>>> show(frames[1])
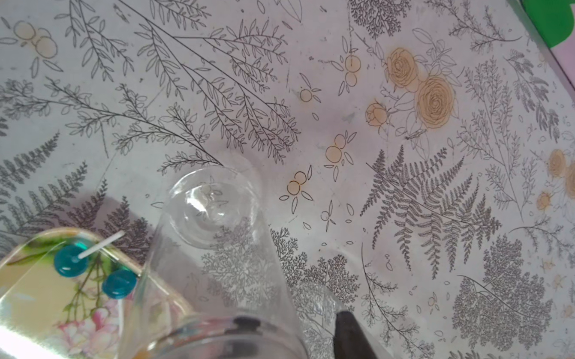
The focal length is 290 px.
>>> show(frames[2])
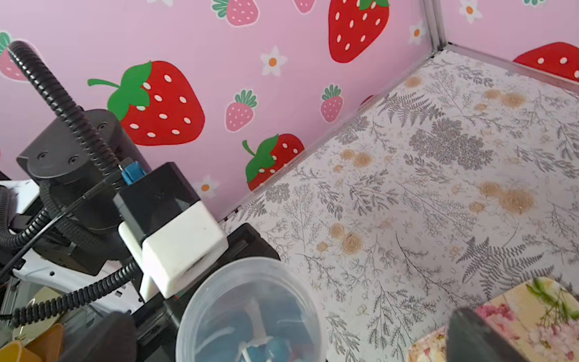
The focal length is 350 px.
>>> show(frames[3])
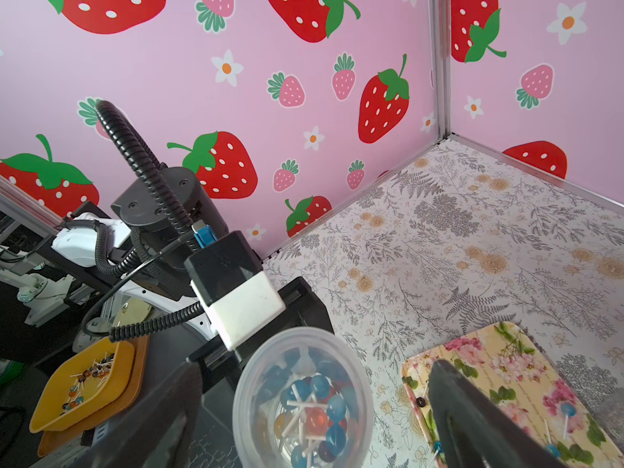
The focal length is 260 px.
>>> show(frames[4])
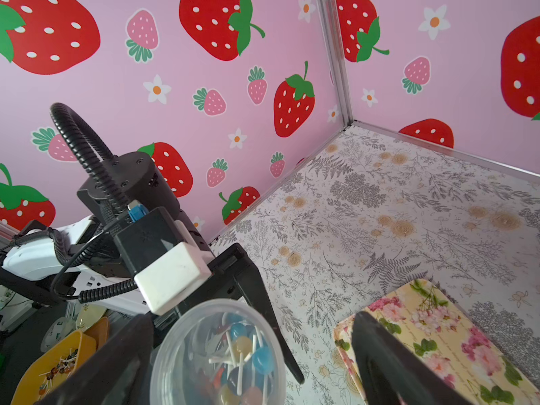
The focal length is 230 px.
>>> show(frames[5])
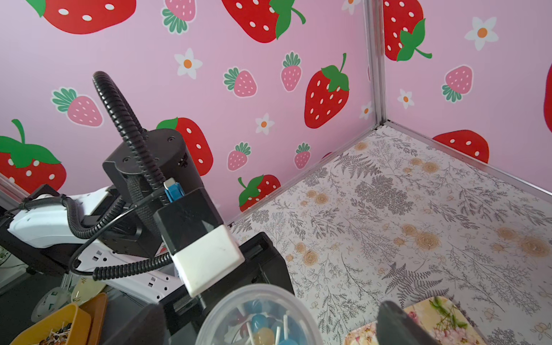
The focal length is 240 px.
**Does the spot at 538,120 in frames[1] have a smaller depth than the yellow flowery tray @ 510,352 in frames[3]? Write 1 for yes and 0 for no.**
1

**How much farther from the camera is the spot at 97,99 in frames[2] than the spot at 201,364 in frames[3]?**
445 millimetres

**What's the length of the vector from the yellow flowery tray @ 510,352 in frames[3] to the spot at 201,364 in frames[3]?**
491 millimetres

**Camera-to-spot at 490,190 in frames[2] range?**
581 millimetres

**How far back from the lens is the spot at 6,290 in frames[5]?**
966 millimetres

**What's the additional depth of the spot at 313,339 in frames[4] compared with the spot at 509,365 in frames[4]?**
117 millimetres

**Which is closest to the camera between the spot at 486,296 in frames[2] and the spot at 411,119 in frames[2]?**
the spot at 486,296 in frames[2]

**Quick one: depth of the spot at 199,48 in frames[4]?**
555 millimetres

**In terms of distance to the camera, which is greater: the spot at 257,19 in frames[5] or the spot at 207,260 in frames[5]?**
the spot at 257,19 in frames[5]

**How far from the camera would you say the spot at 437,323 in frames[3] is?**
511 millimetres

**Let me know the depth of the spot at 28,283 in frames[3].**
1017 millimetres

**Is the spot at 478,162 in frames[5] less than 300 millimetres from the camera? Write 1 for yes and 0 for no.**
0

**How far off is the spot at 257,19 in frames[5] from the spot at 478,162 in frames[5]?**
663 millimetres

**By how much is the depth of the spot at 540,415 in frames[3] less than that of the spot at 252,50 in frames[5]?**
257 millimetres

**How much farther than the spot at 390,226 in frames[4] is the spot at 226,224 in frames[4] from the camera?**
276 millimetres

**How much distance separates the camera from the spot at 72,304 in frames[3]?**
1079 millimetres

